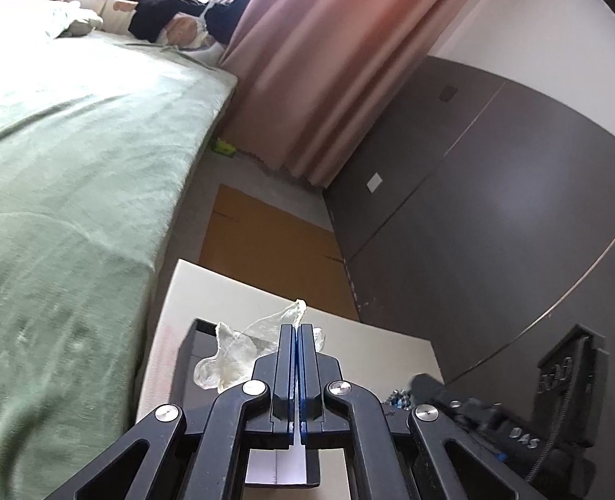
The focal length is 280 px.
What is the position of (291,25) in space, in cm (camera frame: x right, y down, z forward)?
(-6.3, -111.5, 106.0)

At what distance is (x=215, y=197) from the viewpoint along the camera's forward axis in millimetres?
1138

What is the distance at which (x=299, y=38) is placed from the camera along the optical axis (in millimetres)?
1088

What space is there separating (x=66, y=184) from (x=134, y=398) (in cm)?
26.2

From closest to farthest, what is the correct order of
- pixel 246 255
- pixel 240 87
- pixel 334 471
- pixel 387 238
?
1. pixel 334 471
2. pixel 246 255
3. pixel 387 238
4. pixel 240 87

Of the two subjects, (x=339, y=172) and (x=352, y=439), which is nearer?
(x=352, y=439)

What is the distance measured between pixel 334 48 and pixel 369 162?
2.115ft

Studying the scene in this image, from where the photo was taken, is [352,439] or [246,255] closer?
[352,439]

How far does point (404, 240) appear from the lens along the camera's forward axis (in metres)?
1.05

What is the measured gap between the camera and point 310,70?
3.961 feet

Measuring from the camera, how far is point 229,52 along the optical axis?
43.05 inches

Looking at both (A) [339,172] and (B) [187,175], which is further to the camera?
(A) [339,172]

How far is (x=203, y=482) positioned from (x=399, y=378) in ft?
1.20

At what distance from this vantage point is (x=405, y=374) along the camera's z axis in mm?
358

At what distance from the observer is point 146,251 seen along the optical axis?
0.869ft

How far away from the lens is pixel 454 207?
88.1 cm

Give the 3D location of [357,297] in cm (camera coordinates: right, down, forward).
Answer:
(21.5, 20.1, 117.1)

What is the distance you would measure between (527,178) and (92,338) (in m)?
1.02

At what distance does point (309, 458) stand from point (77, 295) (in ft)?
0.76

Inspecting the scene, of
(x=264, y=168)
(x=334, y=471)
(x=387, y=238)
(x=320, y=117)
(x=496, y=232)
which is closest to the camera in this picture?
(x=334, y=471)

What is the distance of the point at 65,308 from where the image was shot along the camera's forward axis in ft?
0.54

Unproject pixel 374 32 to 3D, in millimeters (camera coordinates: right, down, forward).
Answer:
(352, -1103, 1080)

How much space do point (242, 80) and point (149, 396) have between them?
1462 millimetres
